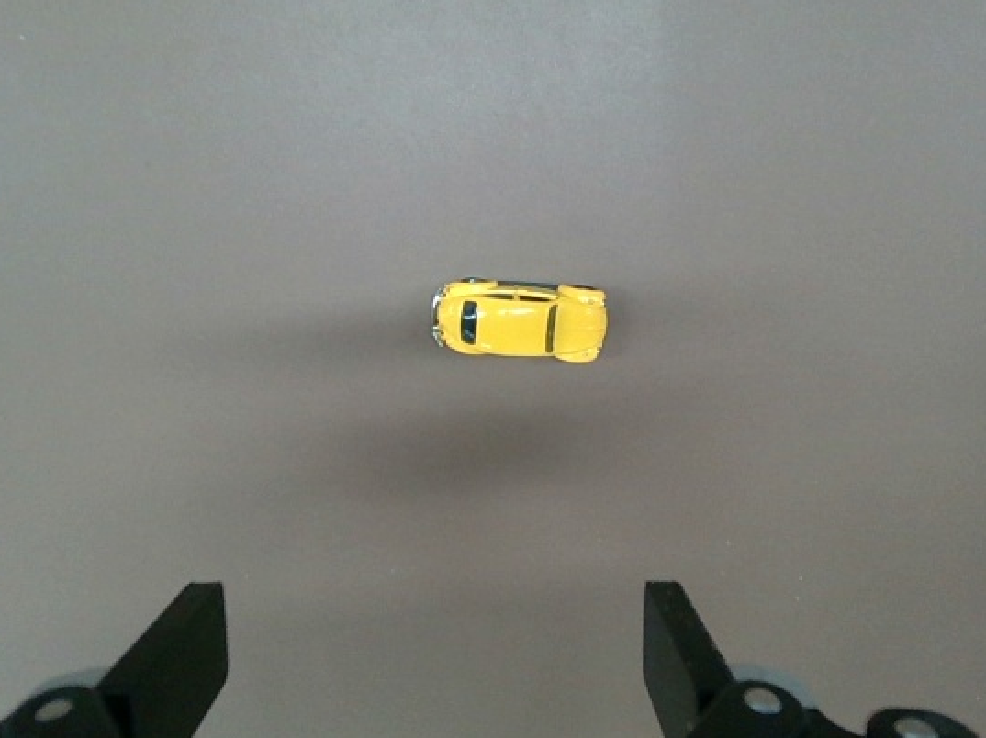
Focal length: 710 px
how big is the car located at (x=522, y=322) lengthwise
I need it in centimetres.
approximately 10.9cm

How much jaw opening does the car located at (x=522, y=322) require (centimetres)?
approximately 4.5cm

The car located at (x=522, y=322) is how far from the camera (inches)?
approximately 16.8in

